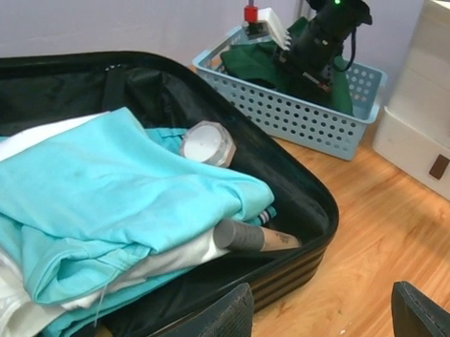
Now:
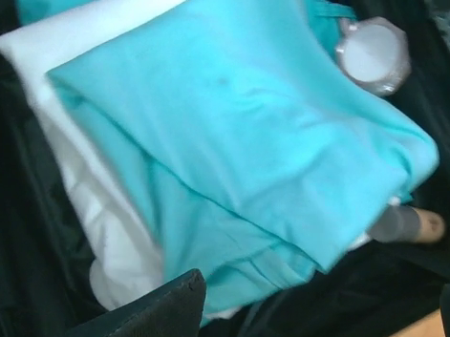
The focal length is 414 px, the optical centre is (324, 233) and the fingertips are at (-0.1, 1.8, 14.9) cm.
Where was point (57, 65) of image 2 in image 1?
out of view
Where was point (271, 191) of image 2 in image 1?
[118, 223]
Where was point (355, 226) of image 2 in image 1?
[186, 226]
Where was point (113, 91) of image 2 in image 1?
out of view
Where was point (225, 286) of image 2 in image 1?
[76, 278]
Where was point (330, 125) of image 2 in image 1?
[164, 180]
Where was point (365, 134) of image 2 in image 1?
[195, 180]
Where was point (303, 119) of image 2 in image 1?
[142, 181]
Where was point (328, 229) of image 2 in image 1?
[160, 229]
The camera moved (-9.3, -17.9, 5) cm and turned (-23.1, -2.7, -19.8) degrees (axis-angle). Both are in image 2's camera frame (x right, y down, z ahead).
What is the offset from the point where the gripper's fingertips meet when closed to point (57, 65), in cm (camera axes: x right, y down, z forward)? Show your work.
In image 1: out of view, so can't triangulate
Depth ≈ 25.7 cm
Right of the camera ≈ -16.8 cm
Down from the camera ≈ -10.6 cm
From the fingertips = (right, down, depth) - fingertips = (-16.8, -10.6, 25.7) - (-0.1, 1.8, 14.9) = (-16.7, -12.4, 10.8) cm
Would the fingertips close on that exact spot? no
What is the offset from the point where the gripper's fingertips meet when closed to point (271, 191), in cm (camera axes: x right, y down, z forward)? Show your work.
In image 1: (118, 223)
Lens distortion: small
Corrected for the turn = (118, 223) rotated by (23.1, 2.7, 19.8) degrees = (164, -28)
Parallax in y = -28 - 191 = -219 px
Pixels from centre = -28 - 233 = -261 px
Depth = (focal length * move down - pixels from centre * move ahead) / parallax = (414 * (-17.9) - (-261) * 5) / (-219) = (-7410.6 - (-1305)) / (-219) = -6105.6 / (-219) = 27.9 cm
Right of the camera = (x - centre x) * depth / focal length = (271 - 324) * 27.9 / 414 = -3.6 cm
Down from the camera = (y - centre y) * depth / focal length = (191 - 233) * 27.9 / 414 = -2.8 cm
From the fingertips = (right, down, depth) - fingertips = (-3.6, -2.8, 27.9) - (-0.1, 1.8, 14.9) = (-3.5, -4.6, 13.0) cm
Would the fingertips close on that exact spot? no
